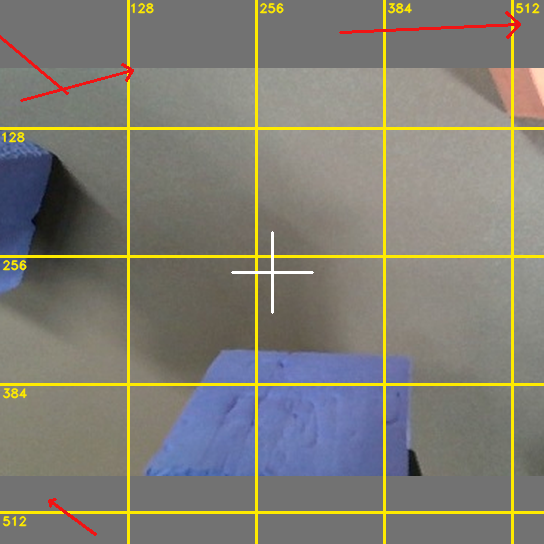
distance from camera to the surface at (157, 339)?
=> 0.247 m
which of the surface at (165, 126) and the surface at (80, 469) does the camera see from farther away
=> The surface at (80, 469)
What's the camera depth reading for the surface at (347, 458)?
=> 0.127 m
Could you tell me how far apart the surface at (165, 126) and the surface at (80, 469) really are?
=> 0.163 m
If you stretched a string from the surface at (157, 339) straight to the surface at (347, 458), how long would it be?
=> 0.137 m
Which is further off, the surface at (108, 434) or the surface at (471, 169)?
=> The surface at (108, 434)
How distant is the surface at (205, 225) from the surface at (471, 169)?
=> 0.103 m
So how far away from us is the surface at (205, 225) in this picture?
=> 0.229 m
